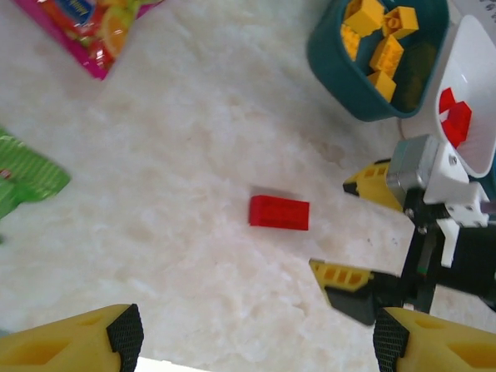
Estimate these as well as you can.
If you want to line up with the snack bag located at 91,28, is it a left or a right move?
left
How far to the side of the end effector does the red lego located at 271,211 lie, in centimeters?
right by 1.4
Tell me how much farther the gripper must advance to line up with the red lego located at 271,211. Answer in centimeters.
22.7
In the approach direction, what's the distance between the fingertips and the snack bag located at 91,28, in centimeters?
20.9
